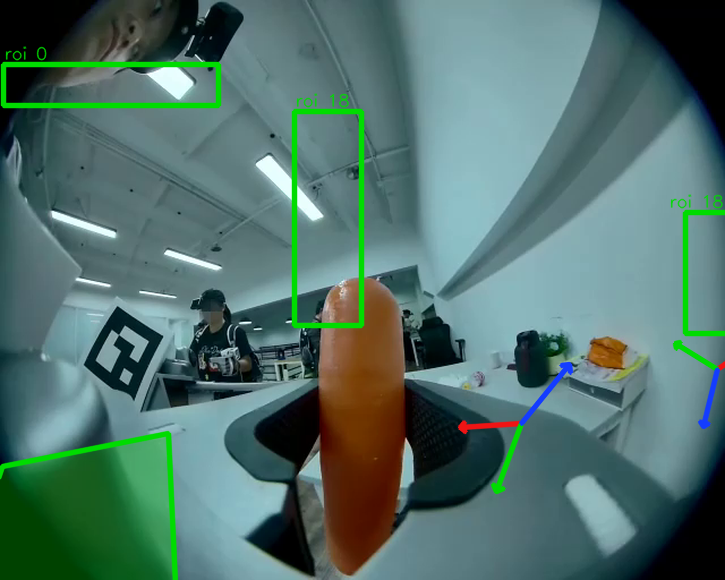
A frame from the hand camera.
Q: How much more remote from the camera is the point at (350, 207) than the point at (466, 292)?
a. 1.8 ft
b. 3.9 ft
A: b. 3.9 ft
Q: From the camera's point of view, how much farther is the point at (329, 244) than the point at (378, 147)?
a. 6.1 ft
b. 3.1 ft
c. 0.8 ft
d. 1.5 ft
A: a. 6.1 ft
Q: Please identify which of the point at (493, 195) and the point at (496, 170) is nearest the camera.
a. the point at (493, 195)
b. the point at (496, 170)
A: b. the point at (496, 170)
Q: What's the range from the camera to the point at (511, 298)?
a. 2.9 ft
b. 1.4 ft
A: a. 2.9 ft
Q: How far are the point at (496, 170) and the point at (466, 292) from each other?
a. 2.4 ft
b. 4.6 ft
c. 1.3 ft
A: b. 4.6 ft
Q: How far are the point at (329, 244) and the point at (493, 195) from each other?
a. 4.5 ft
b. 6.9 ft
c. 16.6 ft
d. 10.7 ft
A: d. 10.7 ft
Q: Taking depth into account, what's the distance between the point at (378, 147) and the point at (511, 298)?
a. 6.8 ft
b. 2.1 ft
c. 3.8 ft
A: a. 6.8 ft
